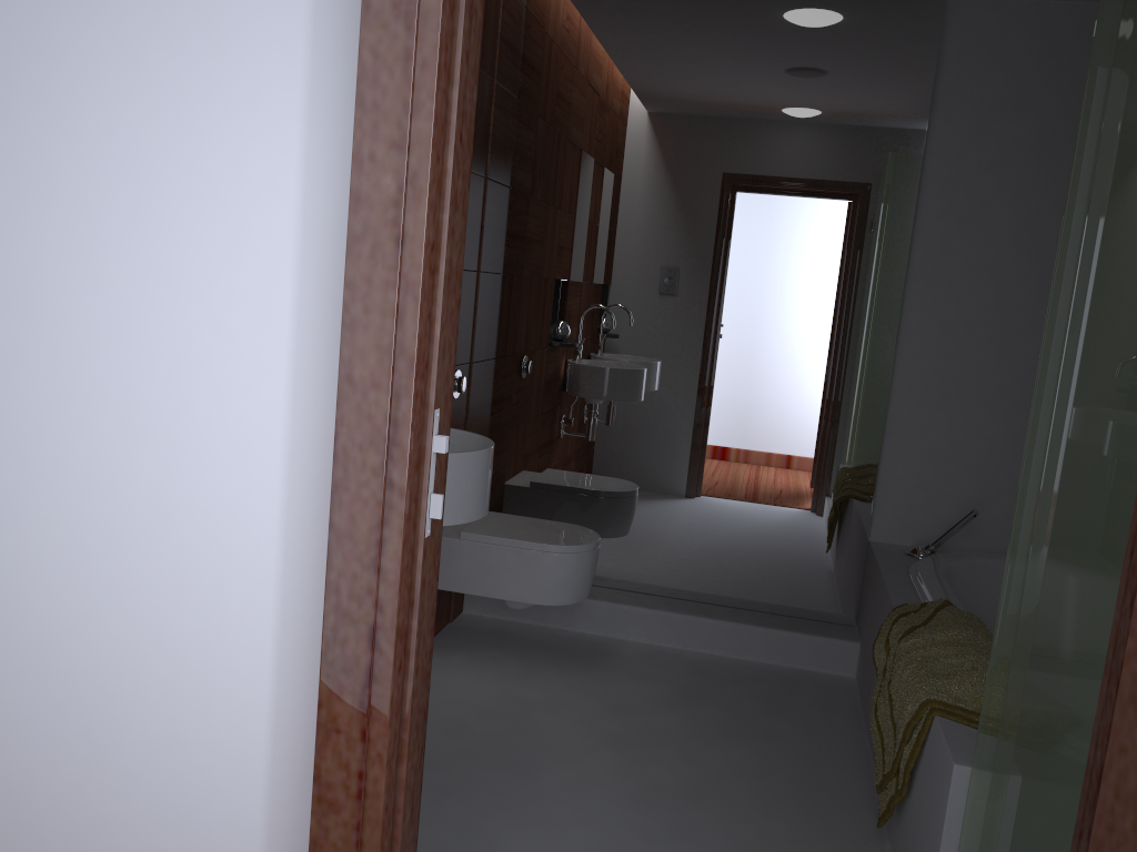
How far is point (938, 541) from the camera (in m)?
3.282
